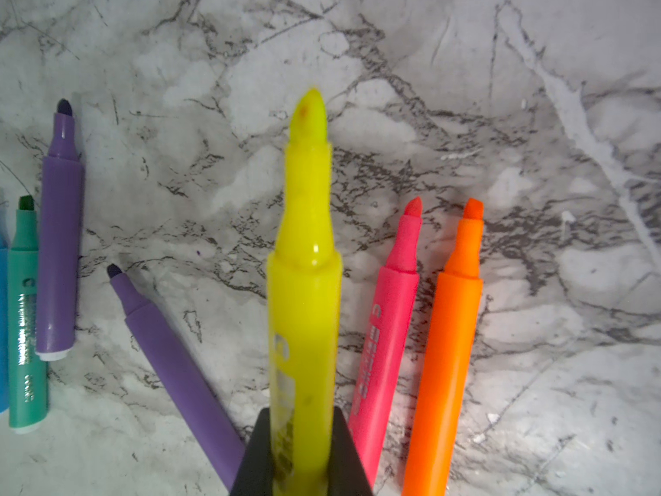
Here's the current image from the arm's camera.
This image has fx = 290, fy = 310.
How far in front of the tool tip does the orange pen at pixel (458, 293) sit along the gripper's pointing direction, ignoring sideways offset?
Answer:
2.4 cm
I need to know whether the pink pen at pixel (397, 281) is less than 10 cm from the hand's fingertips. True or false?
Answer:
True
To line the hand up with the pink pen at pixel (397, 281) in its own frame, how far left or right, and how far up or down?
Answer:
Right: 3.8 cm and up: 3.2 cm
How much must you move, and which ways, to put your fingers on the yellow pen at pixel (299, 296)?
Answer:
Right: 0.1 cm, up: 5.7 cm and back: 1.7 cm
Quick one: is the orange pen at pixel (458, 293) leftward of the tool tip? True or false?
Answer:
False
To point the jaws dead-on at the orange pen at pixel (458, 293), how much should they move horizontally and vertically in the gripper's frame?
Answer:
Right: 5.7 cm and up: 3.1 cm
